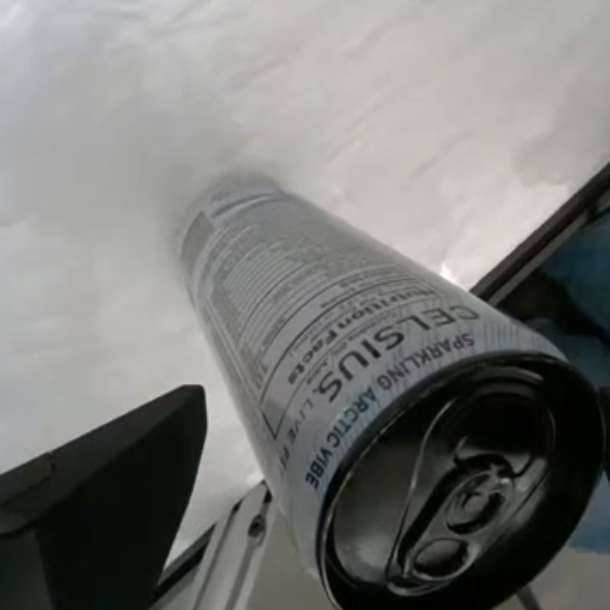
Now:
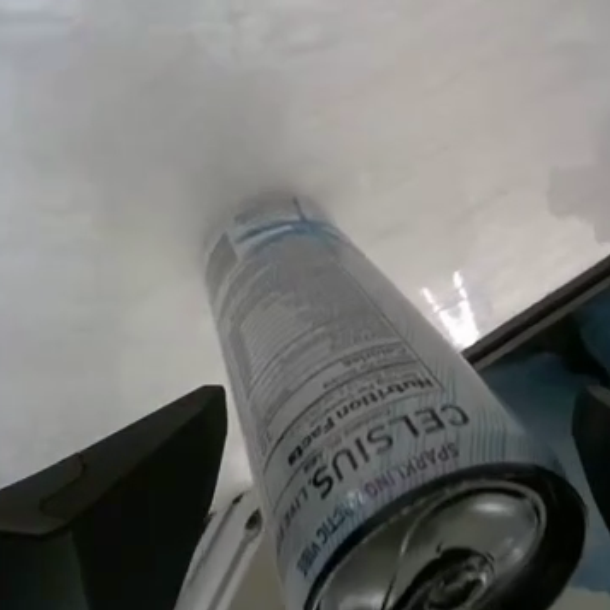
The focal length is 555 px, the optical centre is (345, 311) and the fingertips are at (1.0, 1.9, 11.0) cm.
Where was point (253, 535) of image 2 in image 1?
[259, 541]
